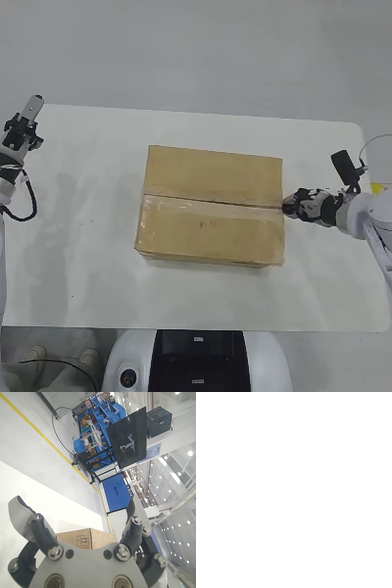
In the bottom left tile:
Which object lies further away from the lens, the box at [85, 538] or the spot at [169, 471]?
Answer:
the spot at [169, 471]
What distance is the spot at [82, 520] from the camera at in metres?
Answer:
about 0.58 meters
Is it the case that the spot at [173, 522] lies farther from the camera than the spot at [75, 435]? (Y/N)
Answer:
Y
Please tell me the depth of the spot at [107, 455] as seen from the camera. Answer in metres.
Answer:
about 2.70 meters
